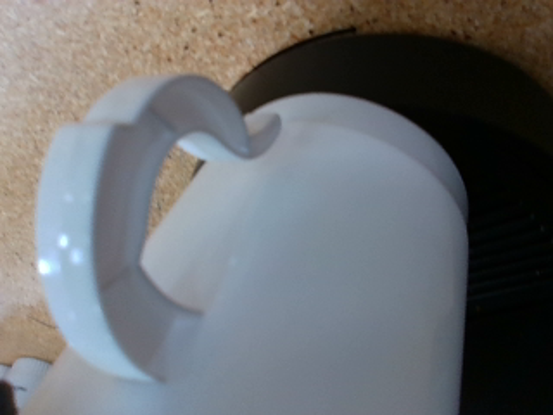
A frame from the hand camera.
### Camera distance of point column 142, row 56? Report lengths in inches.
approximately 6.2 inches

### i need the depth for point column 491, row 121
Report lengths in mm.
approximately 119 millimeters

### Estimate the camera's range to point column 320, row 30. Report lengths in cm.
approximately 14.0 centimeters

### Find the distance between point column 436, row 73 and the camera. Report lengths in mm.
approximately 125 millimeters

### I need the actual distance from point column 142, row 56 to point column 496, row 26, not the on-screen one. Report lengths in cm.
approximately 9.7 centimeters

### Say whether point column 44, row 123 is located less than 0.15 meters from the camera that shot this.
no

